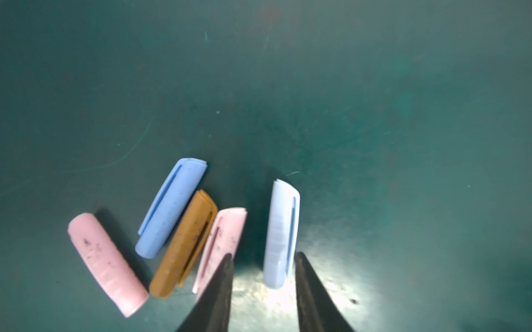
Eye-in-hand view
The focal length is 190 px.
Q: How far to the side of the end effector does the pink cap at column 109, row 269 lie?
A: Relative to the jaws, the side-to-side position of the pink cap at column 109, row 269 is 85 mm left.
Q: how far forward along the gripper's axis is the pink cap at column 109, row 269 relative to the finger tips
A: In the gripper's forward direction, the gap from the tips to the pink cap at column 109, row 269 measures 7 mm.
